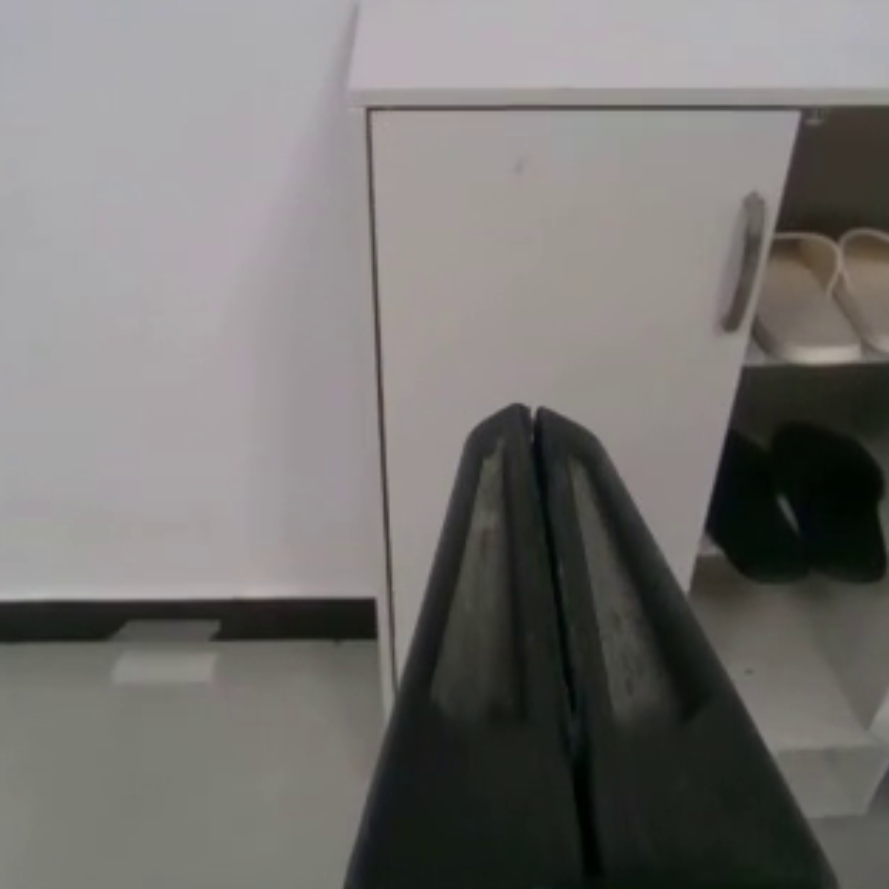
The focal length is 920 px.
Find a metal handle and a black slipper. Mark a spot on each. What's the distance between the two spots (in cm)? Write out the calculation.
Metal handle: at (754, 211), depth: about 51.8 cm
Black slipper: at (830, 475), depth: about 85.1 cm
Gap across the image: about 23.2 cm
Depth gap = 85.1 - 51.8 = 33.3 cm
Total distance = sqrt(gap across the image^2 + depth gap^2) = sqrt(23.2^2 + 33.3^2) = 40.6 cm
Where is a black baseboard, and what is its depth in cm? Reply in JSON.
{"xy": [299, 617], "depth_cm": 111.6}
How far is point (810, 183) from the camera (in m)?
0.81
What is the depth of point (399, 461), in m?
0.61
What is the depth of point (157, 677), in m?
1.08
